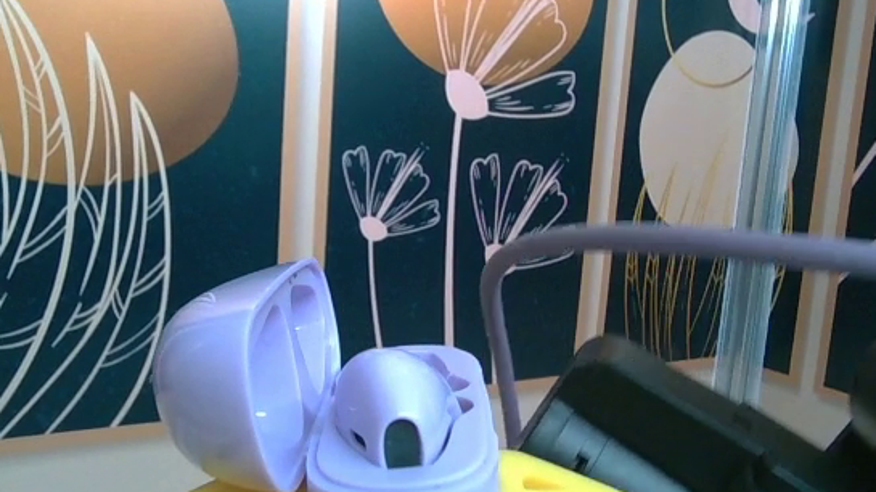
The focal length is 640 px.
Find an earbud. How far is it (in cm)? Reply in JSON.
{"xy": [396, 405], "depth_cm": 6.3}
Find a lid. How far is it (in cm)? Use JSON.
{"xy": [249, 354], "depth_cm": 6.3}
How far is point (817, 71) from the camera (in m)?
0.768
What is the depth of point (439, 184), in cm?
62.2
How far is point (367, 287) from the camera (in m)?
0.601
